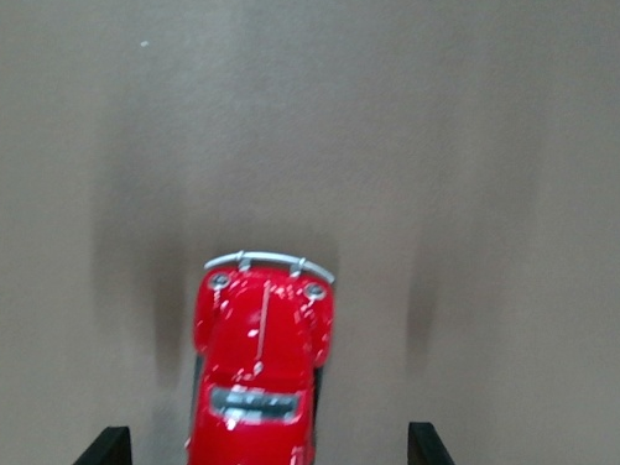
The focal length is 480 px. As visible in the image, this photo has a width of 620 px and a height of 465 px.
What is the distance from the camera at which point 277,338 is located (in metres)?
0.140

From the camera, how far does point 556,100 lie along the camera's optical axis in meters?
0.172

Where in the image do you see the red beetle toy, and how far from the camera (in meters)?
(256, 409), 0.135 meters

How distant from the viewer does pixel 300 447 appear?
13.8cm

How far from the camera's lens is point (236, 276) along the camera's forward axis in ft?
0.483

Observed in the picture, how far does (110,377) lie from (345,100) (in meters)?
0.128

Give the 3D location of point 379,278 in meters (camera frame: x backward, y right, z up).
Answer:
(-0.172, 0.025, -0.017)

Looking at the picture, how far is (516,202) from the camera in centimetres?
17.3

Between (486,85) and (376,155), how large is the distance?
0.046m

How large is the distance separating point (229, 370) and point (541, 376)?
118 mm

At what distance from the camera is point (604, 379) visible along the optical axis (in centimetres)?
18.0

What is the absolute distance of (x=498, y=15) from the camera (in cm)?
16.9

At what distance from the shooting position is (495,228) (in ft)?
0.569

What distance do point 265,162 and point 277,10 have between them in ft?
0.167

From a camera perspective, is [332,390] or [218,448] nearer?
[218,448]

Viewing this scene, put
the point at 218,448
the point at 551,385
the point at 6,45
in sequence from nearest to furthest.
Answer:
the point at 218,448 < the point at 6,45 < the point at 551,385

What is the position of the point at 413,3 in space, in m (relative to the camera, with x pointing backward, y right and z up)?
(-0.167, 0.035, 0.078)

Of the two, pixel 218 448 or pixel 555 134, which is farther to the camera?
pixel 555 134
